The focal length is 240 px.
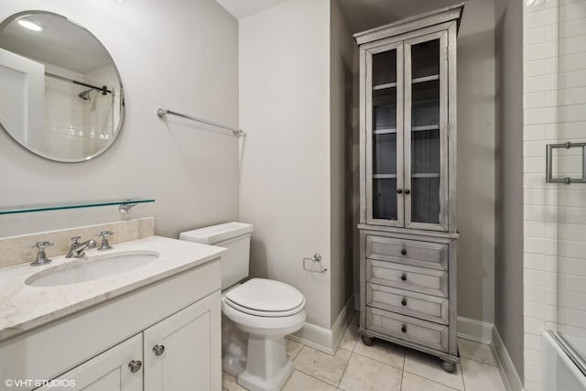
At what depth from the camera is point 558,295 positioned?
1.10 metres

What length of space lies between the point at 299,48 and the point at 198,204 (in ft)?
4.29

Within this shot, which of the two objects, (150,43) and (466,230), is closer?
(150,43)

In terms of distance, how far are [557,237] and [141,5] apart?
2.39 meters

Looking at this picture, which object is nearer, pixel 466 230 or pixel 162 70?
pixel 162 70

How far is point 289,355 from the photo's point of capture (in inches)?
62.8

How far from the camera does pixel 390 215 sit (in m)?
1.60

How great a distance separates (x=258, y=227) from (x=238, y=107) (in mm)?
996

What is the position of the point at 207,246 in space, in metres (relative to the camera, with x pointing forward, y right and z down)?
(1.13, -0.41, 0.24)

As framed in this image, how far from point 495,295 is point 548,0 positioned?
1.73 meters

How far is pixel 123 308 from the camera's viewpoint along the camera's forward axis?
0.73m

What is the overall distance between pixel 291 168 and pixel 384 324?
124 cm

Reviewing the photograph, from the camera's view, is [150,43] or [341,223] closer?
[150,43]

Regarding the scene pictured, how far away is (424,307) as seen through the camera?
1.49 m

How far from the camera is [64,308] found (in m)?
0.60

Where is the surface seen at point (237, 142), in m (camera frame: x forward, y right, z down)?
(1.96, -0.46, -0.44)

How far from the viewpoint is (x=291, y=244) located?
177cm

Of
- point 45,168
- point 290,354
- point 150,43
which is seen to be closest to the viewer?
point 45,168

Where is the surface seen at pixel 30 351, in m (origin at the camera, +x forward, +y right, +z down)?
(0.56, -0.62, 0.37)

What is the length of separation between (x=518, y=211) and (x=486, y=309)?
2.99ft

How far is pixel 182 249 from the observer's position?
3.54 feet

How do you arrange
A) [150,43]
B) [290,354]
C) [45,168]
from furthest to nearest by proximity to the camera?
[290,354], [150,43], [45,168]

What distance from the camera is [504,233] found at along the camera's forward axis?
1.49 m
